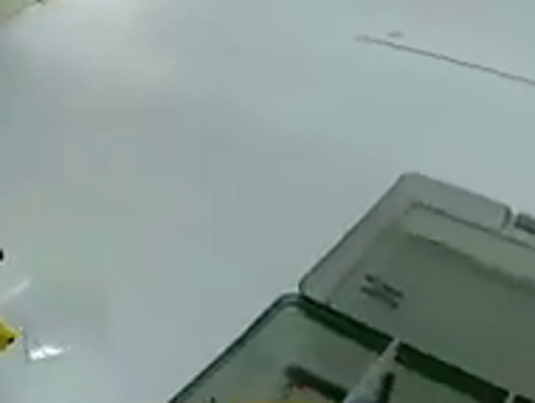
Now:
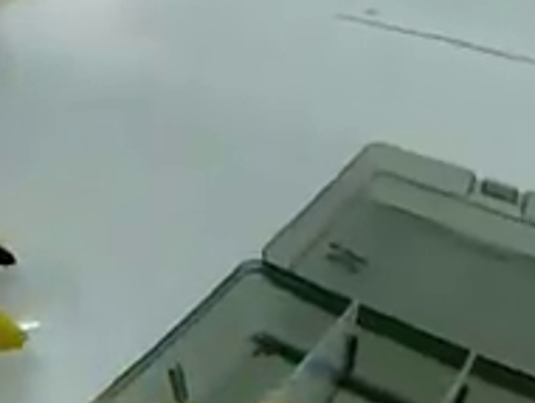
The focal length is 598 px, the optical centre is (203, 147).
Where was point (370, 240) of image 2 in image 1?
[406, 274]
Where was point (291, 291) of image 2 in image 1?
[326, 325]
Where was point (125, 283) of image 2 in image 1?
[151, 308]
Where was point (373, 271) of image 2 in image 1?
[409, 306]
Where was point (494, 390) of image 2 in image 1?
out of view
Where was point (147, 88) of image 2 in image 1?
[172, 106]
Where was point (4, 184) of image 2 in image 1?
[25, 200]
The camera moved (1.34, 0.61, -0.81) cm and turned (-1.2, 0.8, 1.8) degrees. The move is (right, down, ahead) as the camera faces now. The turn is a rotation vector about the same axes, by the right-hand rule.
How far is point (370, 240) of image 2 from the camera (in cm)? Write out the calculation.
Match in image 1: (406, 274)
Lens distortion: too large to triangulate
Estimated depth ≈ 28.2 cm
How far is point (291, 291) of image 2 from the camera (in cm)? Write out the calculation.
Match in image 1: (326, 325)
Lens distortion: too large to triangulate
Estimated depth ≈ 25.3 cm
